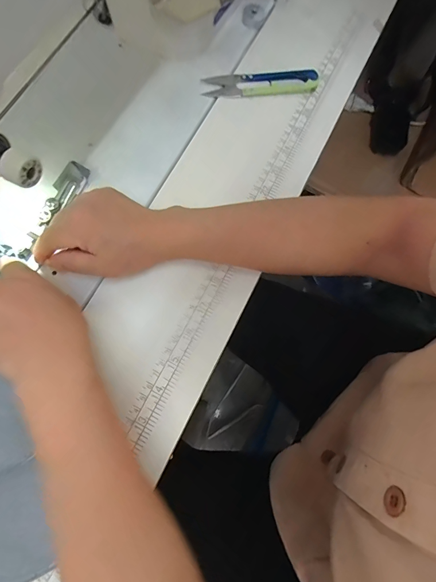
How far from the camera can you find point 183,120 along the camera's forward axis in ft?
1.144

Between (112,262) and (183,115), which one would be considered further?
(183,115)

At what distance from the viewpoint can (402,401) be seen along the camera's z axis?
8.88 inches

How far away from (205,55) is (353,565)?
1.519 ft

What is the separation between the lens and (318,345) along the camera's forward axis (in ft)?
1.470

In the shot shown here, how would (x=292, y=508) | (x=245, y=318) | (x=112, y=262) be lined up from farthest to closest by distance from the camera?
(x=245, y=318), (x=292, y=508), (x=112, y=262)

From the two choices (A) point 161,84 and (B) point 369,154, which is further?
(B) point 369,154

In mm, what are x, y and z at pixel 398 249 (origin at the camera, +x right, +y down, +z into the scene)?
(138, -31, 264)

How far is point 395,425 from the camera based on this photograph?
22.2 cm

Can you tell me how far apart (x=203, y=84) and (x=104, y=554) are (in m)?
0.401

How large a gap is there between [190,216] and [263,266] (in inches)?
2.88

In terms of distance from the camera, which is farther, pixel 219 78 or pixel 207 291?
pixel 219 78

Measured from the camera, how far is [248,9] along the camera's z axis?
384mm

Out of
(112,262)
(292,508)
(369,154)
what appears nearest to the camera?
(112,262)

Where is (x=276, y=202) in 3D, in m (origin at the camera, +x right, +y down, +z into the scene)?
(0.049, -0.074, 0.289)

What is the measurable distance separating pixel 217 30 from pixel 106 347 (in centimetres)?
36.4

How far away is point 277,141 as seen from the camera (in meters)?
0.347

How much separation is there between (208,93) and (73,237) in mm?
219

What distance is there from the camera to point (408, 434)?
0.210 m

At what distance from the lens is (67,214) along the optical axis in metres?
0.253

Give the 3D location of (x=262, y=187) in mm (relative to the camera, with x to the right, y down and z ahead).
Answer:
(43, -99, 330)

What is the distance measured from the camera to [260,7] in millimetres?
386

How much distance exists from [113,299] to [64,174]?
0.133 meters
